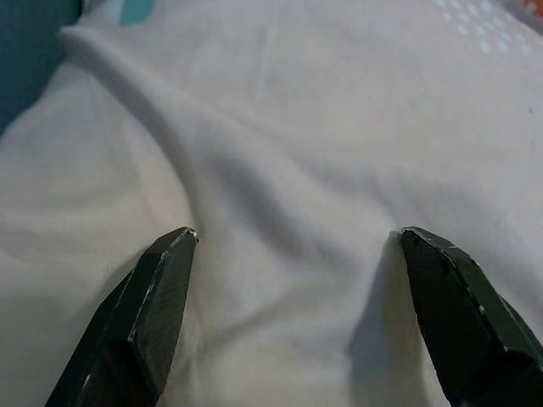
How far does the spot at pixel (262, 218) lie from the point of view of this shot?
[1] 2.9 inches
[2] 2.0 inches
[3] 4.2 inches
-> [3]
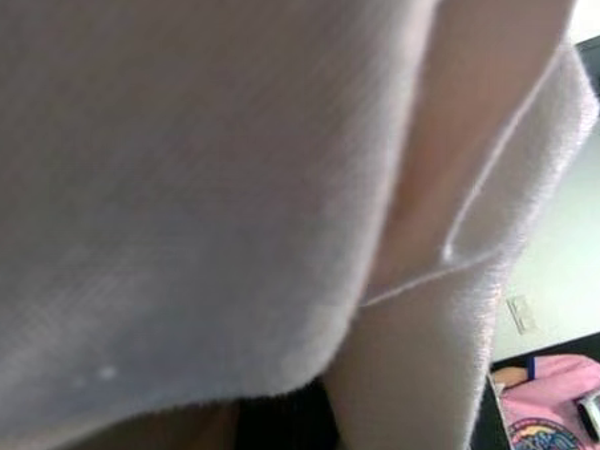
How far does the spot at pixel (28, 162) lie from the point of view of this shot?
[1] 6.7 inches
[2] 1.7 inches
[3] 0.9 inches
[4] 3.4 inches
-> [4]
